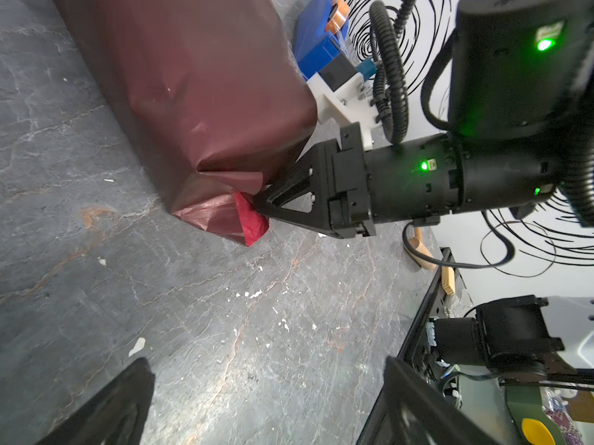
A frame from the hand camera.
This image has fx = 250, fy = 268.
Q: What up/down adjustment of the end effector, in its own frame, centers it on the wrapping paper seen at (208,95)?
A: up by 8.6 cm
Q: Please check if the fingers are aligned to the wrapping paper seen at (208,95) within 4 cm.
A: no
